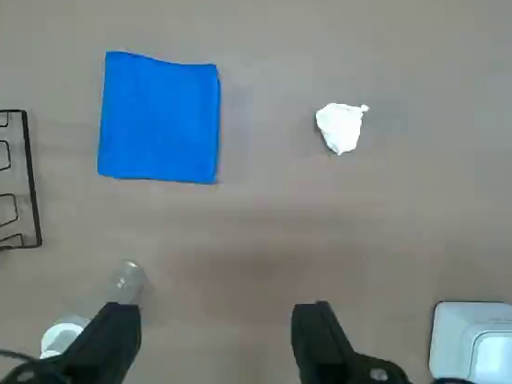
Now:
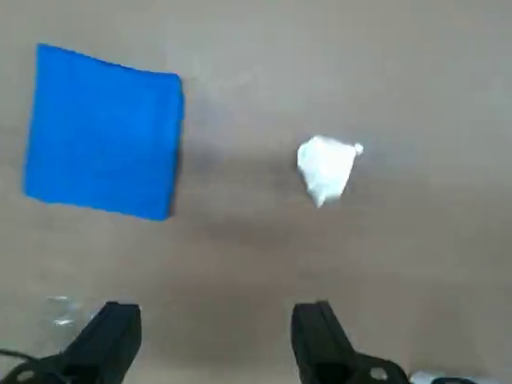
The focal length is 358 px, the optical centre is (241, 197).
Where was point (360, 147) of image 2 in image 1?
[366, 108]
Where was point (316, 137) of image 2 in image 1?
[330, 104]
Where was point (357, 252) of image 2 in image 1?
[374, 198]
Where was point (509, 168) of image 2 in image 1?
[493, 113]
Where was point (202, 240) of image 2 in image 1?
[243, 200]
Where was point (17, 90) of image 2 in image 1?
[87, 91]
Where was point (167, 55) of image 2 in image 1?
[203, 51]
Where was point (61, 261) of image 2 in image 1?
[128, 229]
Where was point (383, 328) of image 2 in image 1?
[405, 263]
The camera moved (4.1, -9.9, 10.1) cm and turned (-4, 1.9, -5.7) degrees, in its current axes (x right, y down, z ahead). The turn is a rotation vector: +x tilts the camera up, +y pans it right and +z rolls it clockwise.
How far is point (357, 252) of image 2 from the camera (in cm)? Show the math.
Same point in image 1: (374, 198)
Lens distortion: small
With the camera's turn undone = (374, 198) rotated by (4, -1.9, 5.7) degrees = (361, 186)
Shift in y = 186 - 252 = -66 px
Pixels from centre = 186 - 197 = -11 px
Depth = (focal length * move down - pixels from centre * move ahead) / shift = (358 * (-9.9) - (-11) * 10.1) / (-66) = (-3544.2 - (-111.1)) / (-66) = -3433.1 / (-66) = 52.0 cm
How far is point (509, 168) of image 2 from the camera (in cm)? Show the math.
Same point in image 1: (493, 113)
Lens distortion: small
With the camera's turn undone = (493, 113) rotated by (4, -1.9, 5.7) degrees = (488, 113)
Shift in y = 113 - 168 = -55 px
Pixels from centre = 113 - 197 = -84 px
Depth = (focal length * move down - pixels from centre * move ahead) / shift = (358 * (-9.9) - (-84) * 10.1) / (-55) = (-3544.2 - (-848.4)) / (-55) = -2695.8 / (-55) = 49.0 cm
